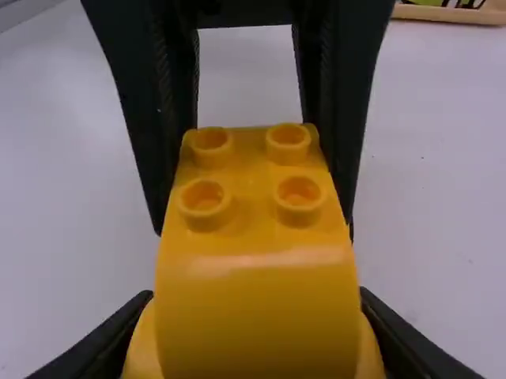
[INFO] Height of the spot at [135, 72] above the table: 7.7 centimeters
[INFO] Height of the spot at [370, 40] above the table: 8.3 centimeters
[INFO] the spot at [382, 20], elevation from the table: 8.6 centimeters
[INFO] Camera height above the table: 10.4 centimeters
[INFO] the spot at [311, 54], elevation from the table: 6.6 centimeters
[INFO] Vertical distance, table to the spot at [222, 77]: 0.0 centimeters
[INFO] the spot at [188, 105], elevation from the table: 5.6 centimeters
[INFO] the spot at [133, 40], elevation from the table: 8.2 centimeters
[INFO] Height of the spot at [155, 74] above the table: 7.7 centimeters
